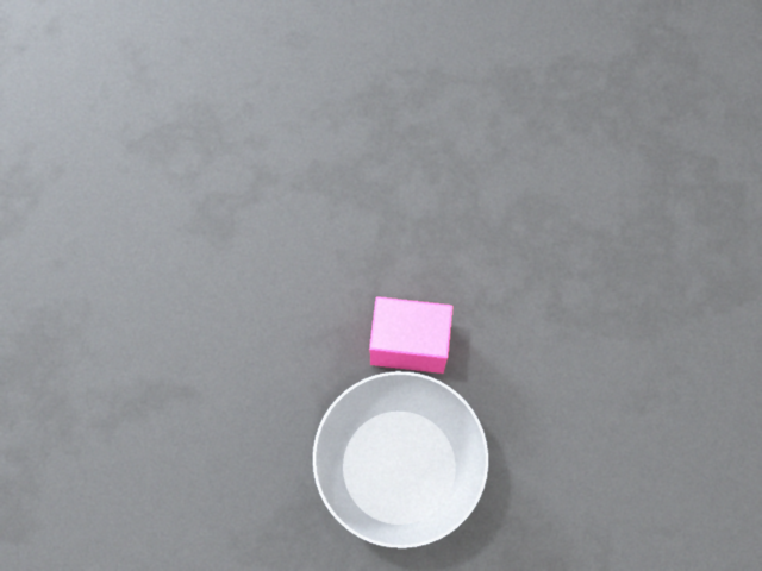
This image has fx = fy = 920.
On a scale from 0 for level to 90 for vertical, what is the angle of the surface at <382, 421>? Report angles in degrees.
1°
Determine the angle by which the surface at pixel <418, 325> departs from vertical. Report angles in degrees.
90°
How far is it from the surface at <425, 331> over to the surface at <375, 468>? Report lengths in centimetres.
9.2cm
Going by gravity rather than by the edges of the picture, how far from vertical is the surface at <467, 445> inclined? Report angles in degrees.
27°
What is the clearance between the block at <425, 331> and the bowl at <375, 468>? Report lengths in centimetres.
1.4cm
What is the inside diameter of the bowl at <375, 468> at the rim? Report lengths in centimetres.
10.1cm
